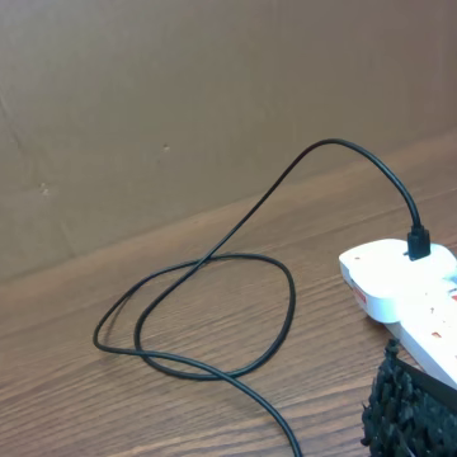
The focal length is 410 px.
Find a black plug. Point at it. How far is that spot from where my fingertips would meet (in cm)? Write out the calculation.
Where the fingertips would meet: pixel (175, 378), depth ≈ 9.5 cm
Black plug: pixel (418, 239), depth ≈ 29.1 cm
Ahead = object depth − fingertip depth = 29.1 − 9.5 = 19.6 cm
Right of the fingertips ≈ 17.2 cm
Down from the fingertips ≈ -2.6 cm
Distance = √(ahead² + right² + down²) = √(19.6² + 17.2² + (-2.6)²) = 26.2 cm
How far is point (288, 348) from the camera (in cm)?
34.0
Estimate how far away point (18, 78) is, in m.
0.552
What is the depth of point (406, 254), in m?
0.305
